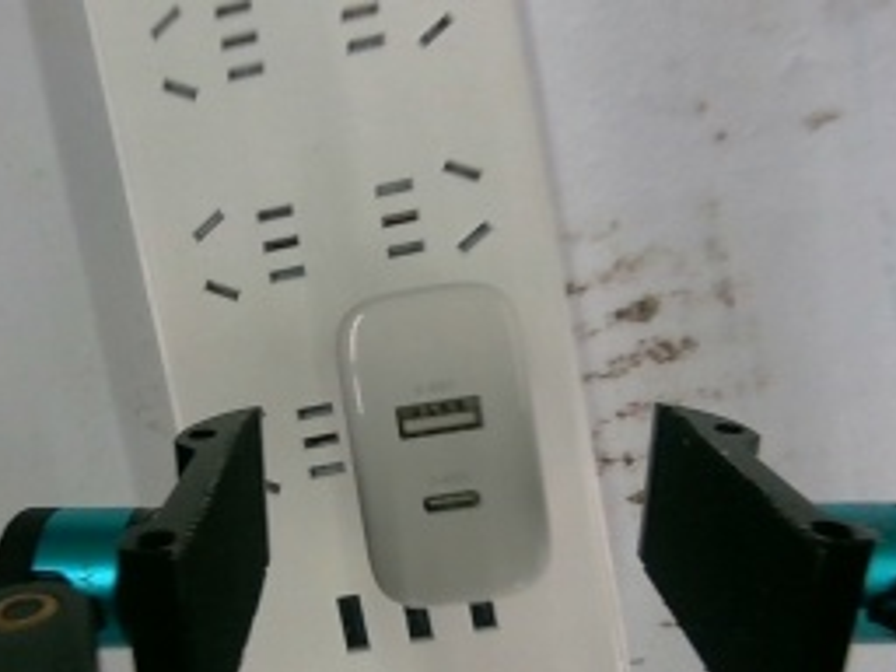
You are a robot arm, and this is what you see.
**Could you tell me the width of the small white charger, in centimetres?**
3.9

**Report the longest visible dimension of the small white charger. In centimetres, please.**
6.8

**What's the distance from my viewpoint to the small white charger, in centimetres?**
16.1

